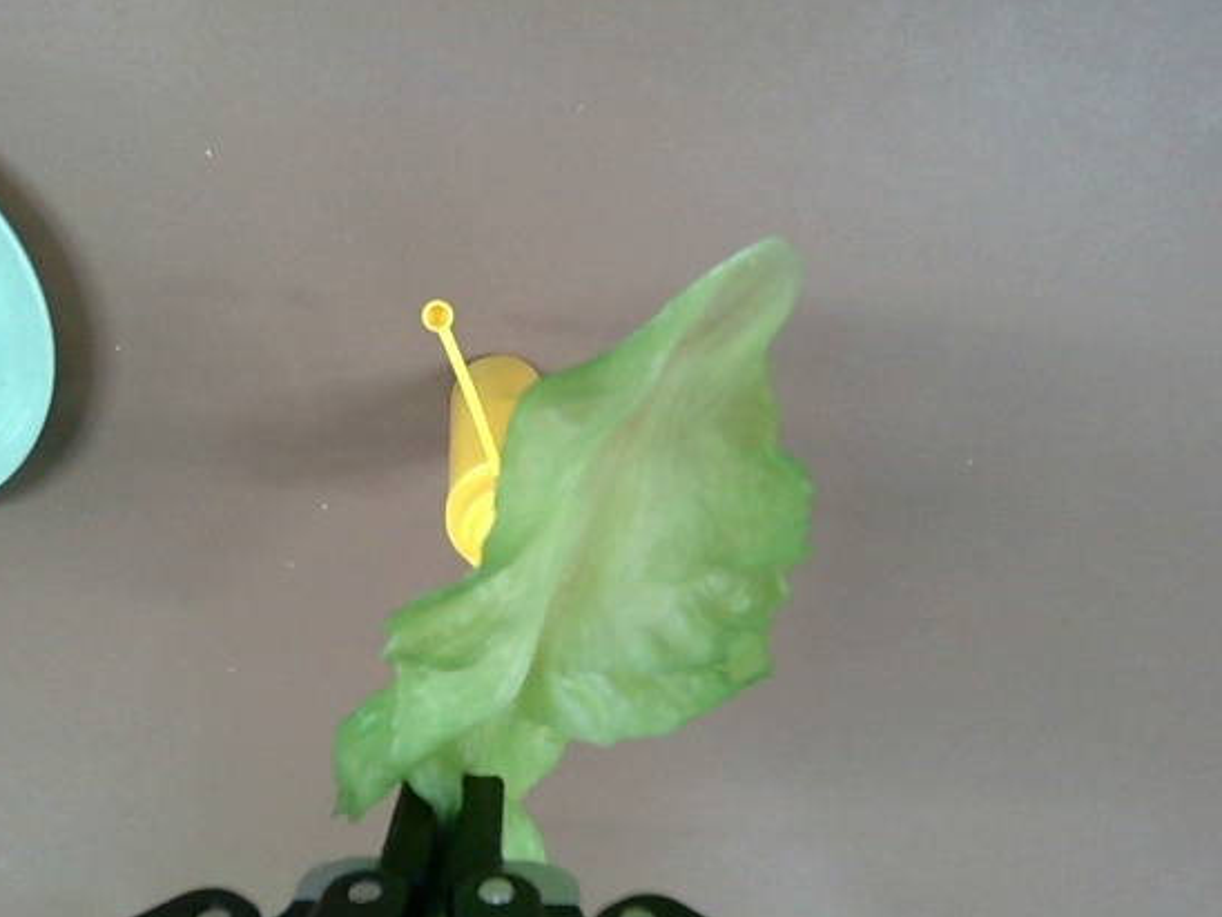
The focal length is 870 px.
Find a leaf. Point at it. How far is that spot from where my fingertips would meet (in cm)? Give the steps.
Where the fingertips would meet: pixel (456, 829), depth ≈ 16.4 cm
Leaf: pixel (621, 601), depth ≈ 14.4 cm
Forward = object depth − fingertip depth = 14.4 − 16.4 = -2.0 cm
Right of the fingertips ≈ 2.9 cm
Down from the fingertips ≈ -4.5 cm
Total distance = √(forward² + right² + down²) = √((-2.0)² + 2.9² + (-4.5)²) = 5.7 cm
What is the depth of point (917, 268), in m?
0.41
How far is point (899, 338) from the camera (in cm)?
43.0
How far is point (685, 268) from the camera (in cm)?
41.0
